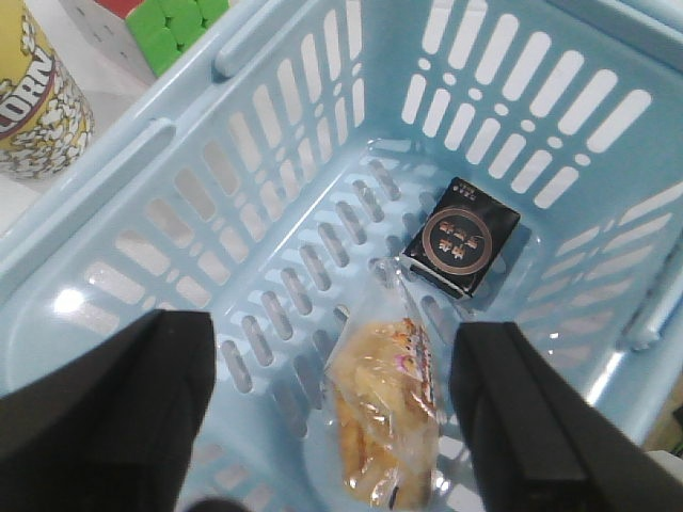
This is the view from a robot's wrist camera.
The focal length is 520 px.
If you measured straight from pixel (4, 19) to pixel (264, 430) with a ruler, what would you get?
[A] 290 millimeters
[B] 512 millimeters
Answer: [A] 290 millimeters
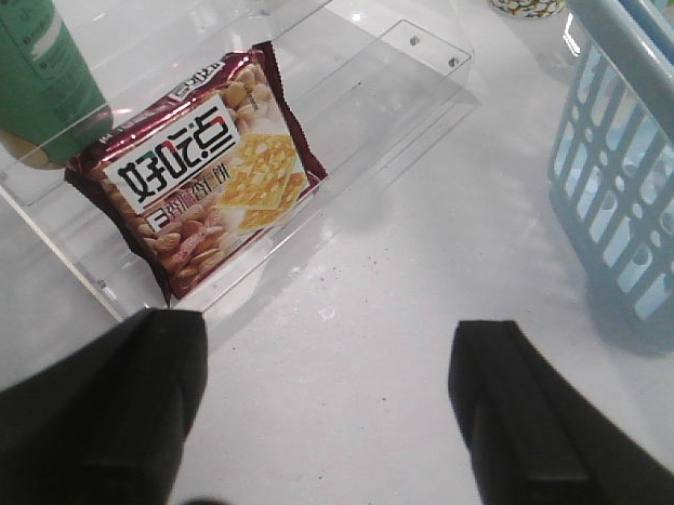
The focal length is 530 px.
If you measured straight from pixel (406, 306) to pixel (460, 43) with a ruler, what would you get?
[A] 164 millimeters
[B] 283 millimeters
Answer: [B] 283 millimeters
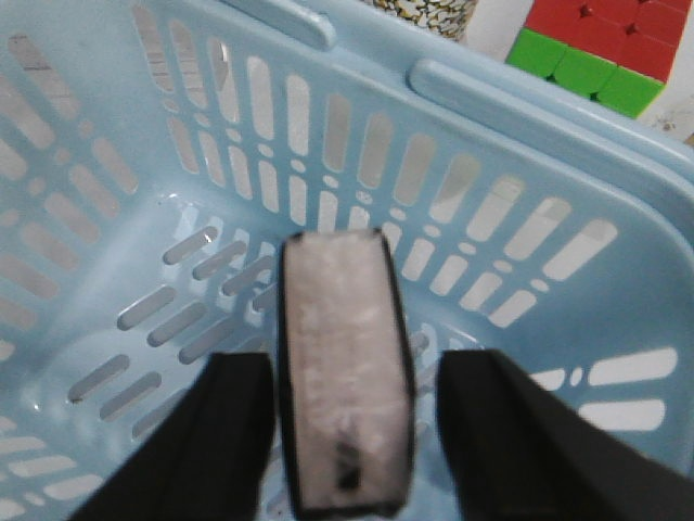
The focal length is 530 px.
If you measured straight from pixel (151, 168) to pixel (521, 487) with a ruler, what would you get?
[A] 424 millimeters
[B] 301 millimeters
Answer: [B] 301 millimeters
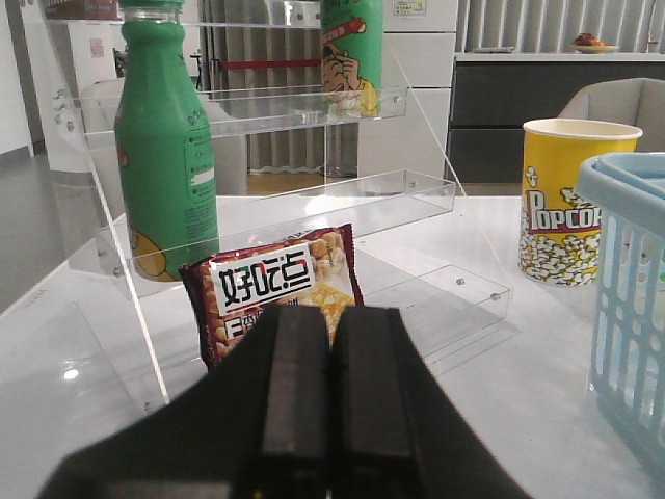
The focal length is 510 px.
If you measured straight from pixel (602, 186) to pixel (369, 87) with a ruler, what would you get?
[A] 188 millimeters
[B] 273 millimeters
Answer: [B] 273 millimeters
